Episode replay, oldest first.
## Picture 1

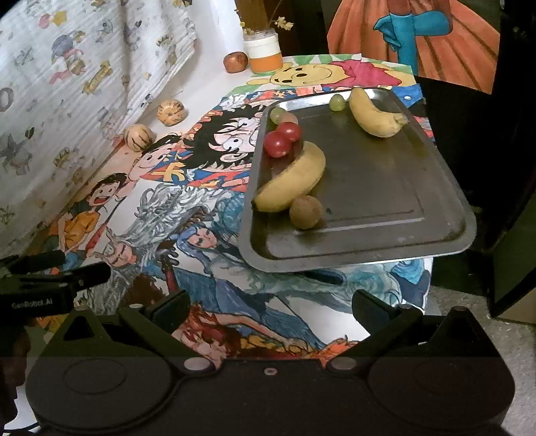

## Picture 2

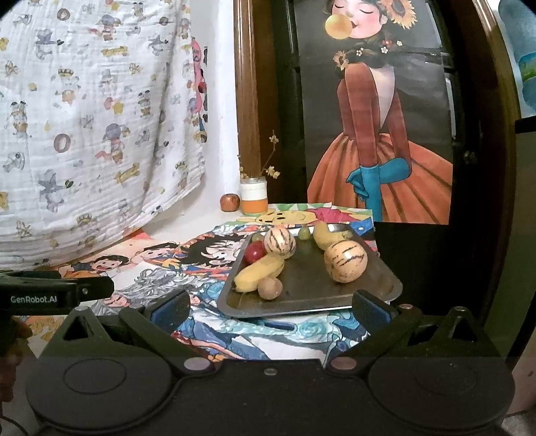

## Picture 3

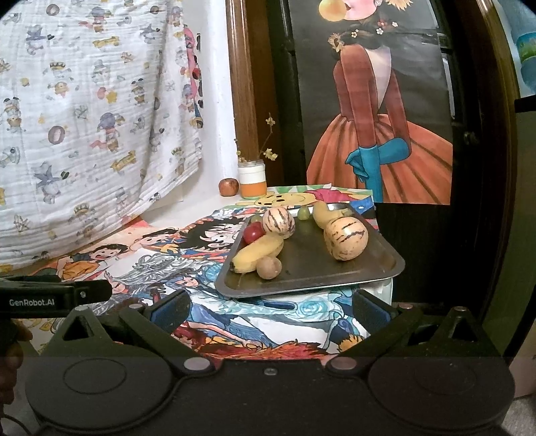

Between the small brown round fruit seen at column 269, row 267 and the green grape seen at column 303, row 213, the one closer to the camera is the small brown round fruit.
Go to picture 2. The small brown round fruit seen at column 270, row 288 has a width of 2.8cm.
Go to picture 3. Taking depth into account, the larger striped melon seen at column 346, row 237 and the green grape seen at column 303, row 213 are 19.7cm apart.
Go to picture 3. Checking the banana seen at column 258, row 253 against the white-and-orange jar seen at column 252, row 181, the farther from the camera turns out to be the white-and-orange jar.
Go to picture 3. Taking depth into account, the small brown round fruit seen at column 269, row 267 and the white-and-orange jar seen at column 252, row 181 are 48.5cm apart.
